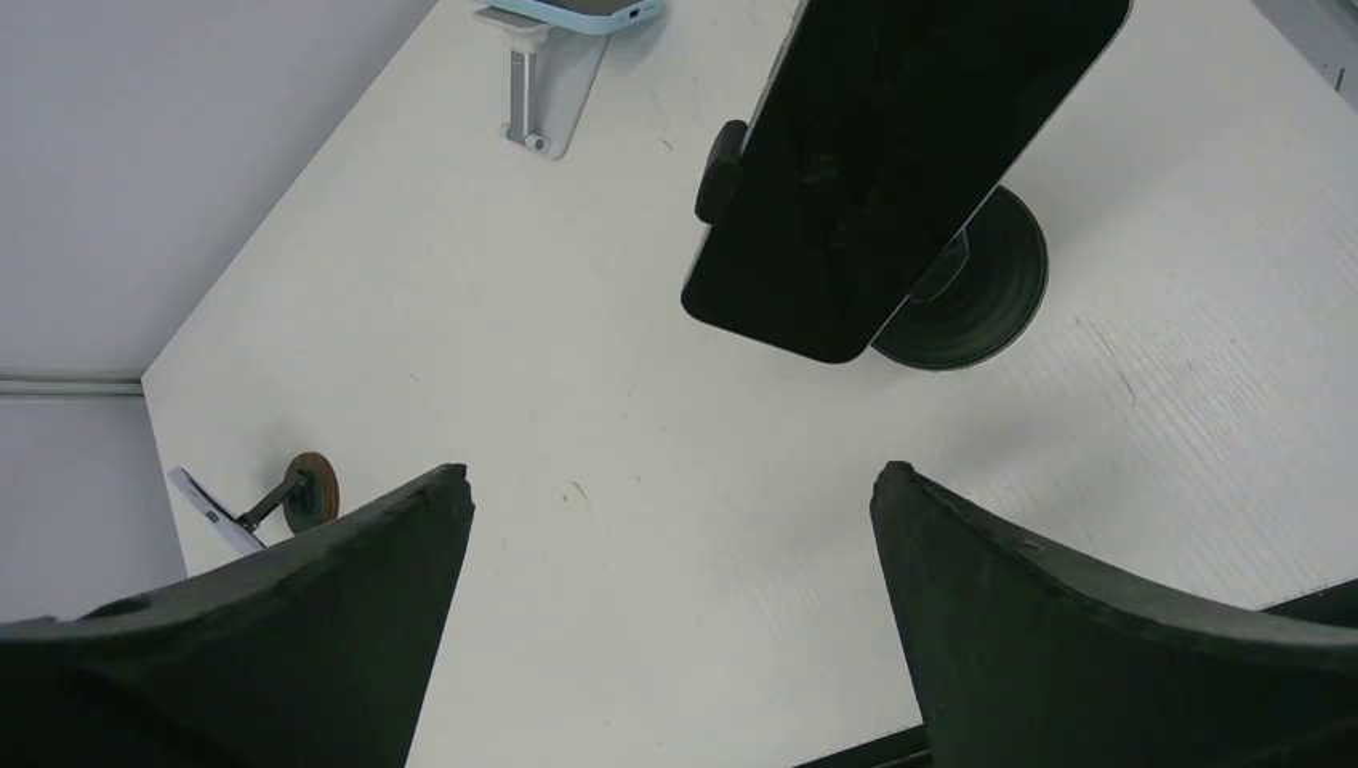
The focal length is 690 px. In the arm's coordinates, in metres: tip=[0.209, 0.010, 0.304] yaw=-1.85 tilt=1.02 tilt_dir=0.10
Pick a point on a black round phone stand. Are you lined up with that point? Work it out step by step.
Black round phone stand: pixel (969, 311)
Where the gripper would land if lowered vertically: (940, 435)
Error right in the image: about 0.018 m
Error up in the image: about 0.071 m
Image right, in the arm's axes = (cos(yaw), sin(yaw)) = (cos(-1.85), sin(-1.85)) = (-0.276, -0.961)
Image up, in the arm's axes = (-sin(yaw), cos(yaw)) = (0.961, -0.276)
Move = error right * image right + error up * image up = 0.018 * (-0.276, -0.961) + 0.071 * (0.961, -0.276) = (0.063, -0.037) m
Target = tip + move = (0.209, 0.010) + (0.063, -0.037) = (0.272, -0.027) m
Length of the move = sqrt(0.063^2 + (-0.037)^2) = 0.073 m
Lined up (within 0.02 m)? 0.073 >= 0.02, so no
